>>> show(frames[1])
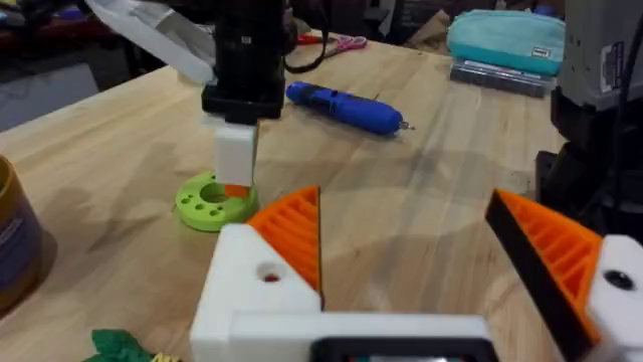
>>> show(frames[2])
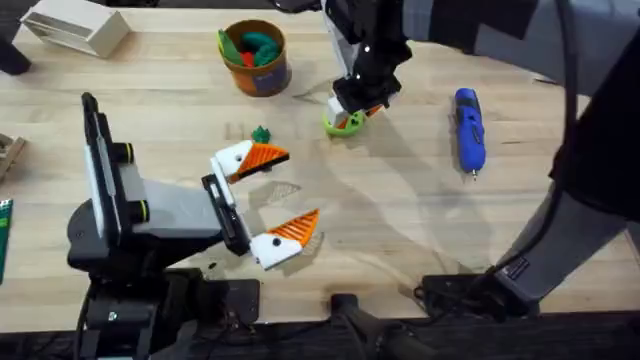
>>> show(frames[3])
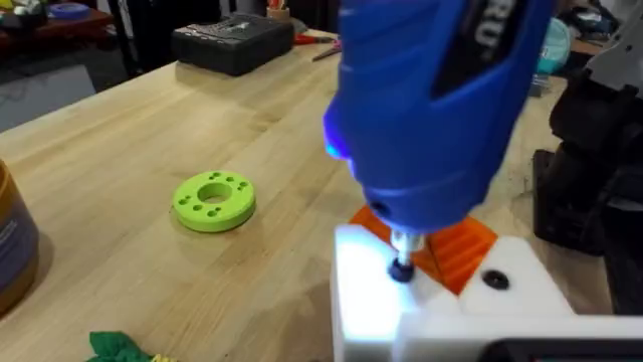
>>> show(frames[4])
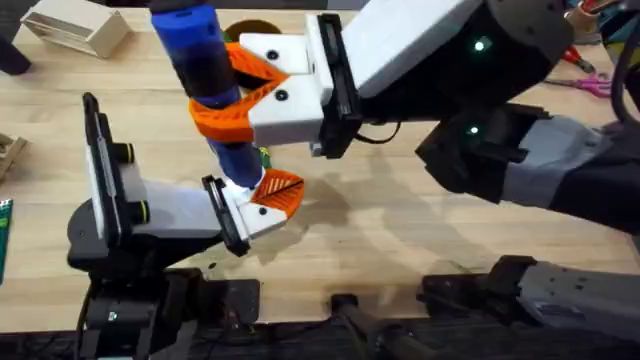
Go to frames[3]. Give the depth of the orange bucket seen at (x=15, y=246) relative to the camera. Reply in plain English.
It's 29.1 centimetres away.
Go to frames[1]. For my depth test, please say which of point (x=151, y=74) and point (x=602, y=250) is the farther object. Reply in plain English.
Point (x=151, y=74).
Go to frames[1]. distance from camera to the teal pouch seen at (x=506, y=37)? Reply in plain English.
Roughly 72.0 centimetres.
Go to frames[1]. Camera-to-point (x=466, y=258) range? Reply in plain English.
I'd estimate 37.8 centimetres.
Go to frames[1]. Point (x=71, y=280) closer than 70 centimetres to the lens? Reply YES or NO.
YES
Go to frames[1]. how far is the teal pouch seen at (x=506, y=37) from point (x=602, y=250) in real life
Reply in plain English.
Estimated: 69.6 centimetres.
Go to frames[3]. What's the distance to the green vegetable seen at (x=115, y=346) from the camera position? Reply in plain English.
25.9 centimetres or so.
